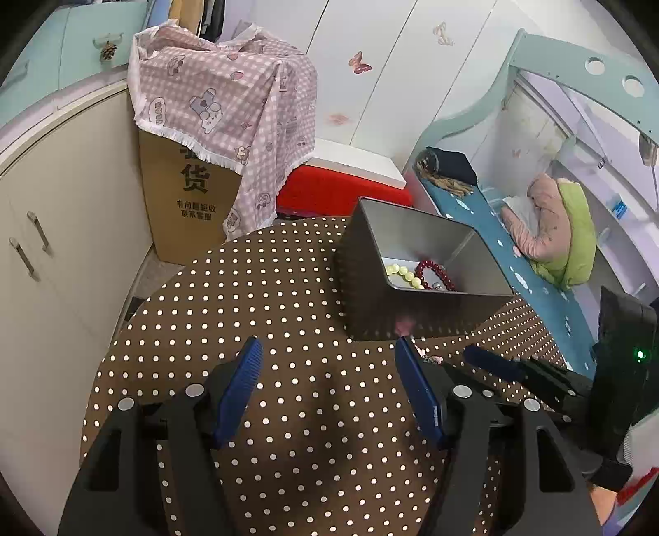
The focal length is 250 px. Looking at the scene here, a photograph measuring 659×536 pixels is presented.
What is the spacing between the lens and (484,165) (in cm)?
142.3

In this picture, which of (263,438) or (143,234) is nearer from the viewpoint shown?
(263,438)

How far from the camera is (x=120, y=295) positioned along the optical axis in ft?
2.334

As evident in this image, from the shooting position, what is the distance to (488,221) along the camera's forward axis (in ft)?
4.077

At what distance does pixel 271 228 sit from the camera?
24.7 cm

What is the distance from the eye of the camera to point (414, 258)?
0.274 metres

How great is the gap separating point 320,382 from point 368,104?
4.761 feet

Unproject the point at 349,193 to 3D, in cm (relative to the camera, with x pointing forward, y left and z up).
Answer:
(122.4, -9.0, 41.4)

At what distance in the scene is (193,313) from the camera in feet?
0.548

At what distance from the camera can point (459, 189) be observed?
1.264 metres

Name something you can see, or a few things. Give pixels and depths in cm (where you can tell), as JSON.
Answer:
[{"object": "pink checked cloth", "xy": [223, 103], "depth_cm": 49.2}, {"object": "tin", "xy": [412, 301], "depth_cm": 15.9}, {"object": "red bench", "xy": [338, 190], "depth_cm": 120.6}, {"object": "bed", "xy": [494, 231], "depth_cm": 118.6}, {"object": "charm", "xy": [428, 358]}, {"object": "round table", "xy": [255, 289], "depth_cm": 19.8}]

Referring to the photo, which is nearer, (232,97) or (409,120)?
(232,97)

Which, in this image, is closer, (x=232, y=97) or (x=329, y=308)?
(x=329, y=308)

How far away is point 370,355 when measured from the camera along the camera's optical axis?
0.191 metres

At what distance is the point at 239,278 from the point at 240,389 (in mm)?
131

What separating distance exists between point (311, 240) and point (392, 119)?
4.490 ft

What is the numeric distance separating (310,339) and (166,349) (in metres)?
0.106

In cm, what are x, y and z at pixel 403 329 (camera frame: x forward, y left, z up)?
(19.2, -5.7, -4.2)
